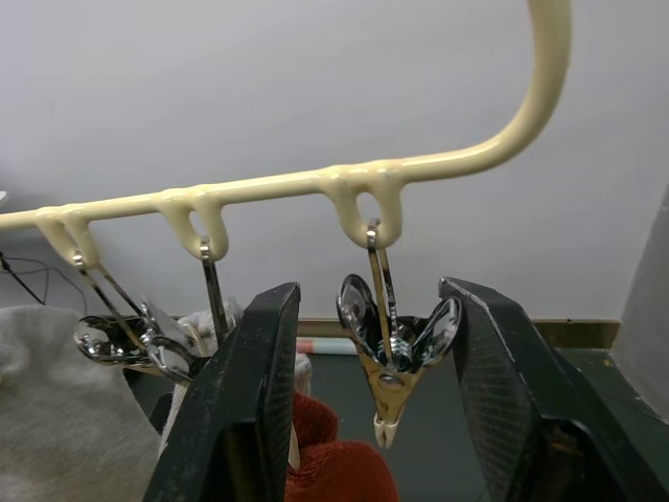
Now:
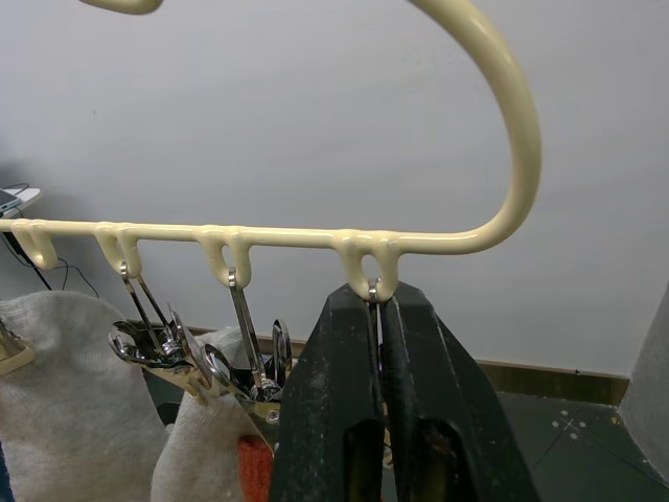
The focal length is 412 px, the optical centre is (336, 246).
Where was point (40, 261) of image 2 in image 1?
moved
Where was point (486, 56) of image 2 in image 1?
out of view
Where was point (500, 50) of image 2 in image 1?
out of view
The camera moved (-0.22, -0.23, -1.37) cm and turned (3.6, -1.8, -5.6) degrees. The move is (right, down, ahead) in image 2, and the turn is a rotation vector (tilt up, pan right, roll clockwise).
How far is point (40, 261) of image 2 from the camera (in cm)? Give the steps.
Match in image 1: it moved, so can't triangulate
Estimated depth ≈ 12.6 cm
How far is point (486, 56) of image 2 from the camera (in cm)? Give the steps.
Match in image 1: out of view, so can't triangulate
Estimated depth ≈ 6.5 cm
